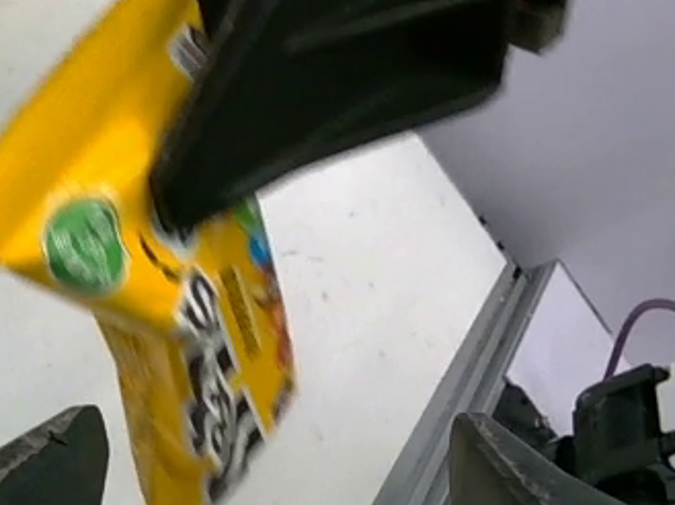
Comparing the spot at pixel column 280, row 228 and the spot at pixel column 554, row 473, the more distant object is the spot at pixel column 280, row 228.
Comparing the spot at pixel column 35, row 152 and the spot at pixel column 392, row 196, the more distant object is the spot at pixel column 392, row 196.
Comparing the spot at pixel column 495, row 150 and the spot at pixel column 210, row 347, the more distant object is the spot at pixel column 495, row 150.
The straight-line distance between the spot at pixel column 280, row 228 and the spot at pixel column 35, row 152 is 39.5 centimeters.
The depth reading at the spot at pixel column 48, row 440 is 11.9 centimeters.
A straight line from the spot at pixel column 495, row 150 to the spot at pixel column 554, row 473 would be 65.0 centimeters long.
